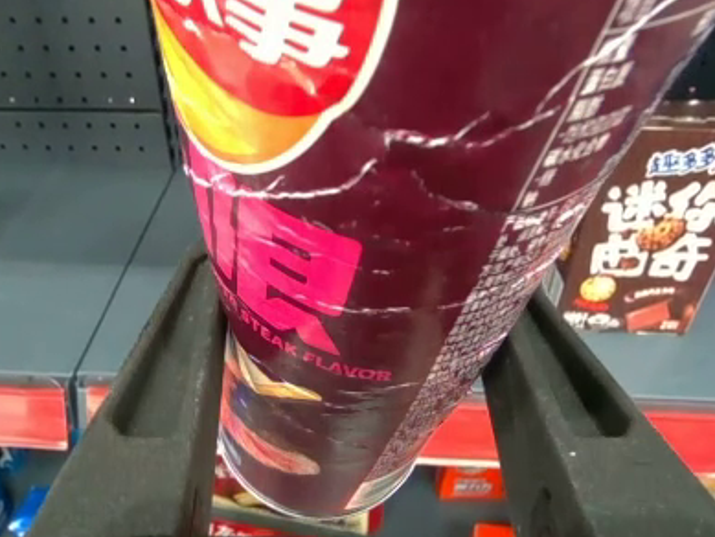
Which one is closer to the lens, the spot at [679, 263] or the spot at [592, 510], in this image? Answer in a sentence.
=> The spot at [592, 510] is closest.
the depth at the spot at [98, 102] in inches? Tell me briefly.
=> Somewhere near 22.1in.
Find the real distance, not the image one, between the spot at [21, 399] and the spot at [679, 263]. Answer in inches. Answer in a sentence.
=> That's roughly 16.5in.
camera to the spot at [261, 379] longer than camera to the spot at [19, 221]? Reply YES or NO.
=> NO
What's the distance from my viewpoint to the spot at [96, 181] in inches? Tell me briefly.
=> 21.5in or so.
Depth to the spot at [21, 399], please. Answer in inches. Tell me briefly.
=> Approximately 14.3in.
From the spot at [261, 379], how far is the spot at [98, 102] in inches? Tell me briefly.
=> Around 21.6in, point to point.
